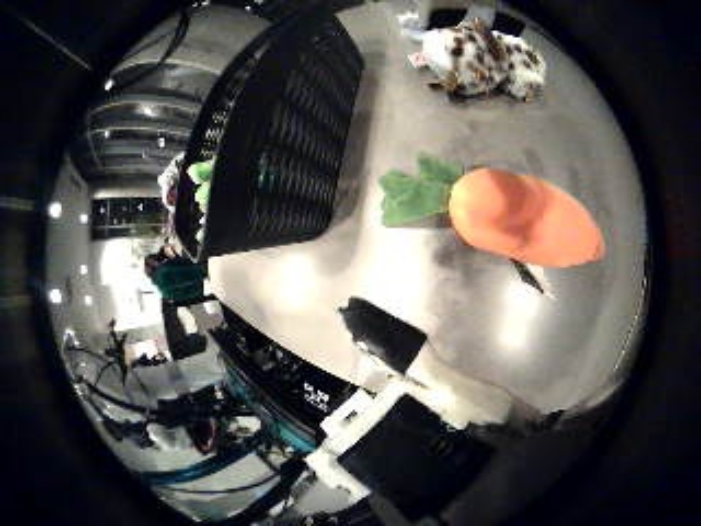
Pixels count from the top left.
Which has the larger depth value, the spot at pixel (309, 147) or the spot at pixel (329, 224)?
The spot at pixel (329, 224).
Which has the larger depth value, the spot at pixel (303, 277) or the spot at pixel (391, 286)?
The spot at pixel (303, 277).
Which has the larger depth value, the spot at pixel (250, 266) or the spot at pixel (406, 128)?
The spot at pixel (250, 266).
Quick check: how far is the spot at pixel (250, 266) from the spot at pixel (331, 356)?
23 cm.
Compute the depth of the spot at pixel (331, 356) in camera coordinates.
22 cm.
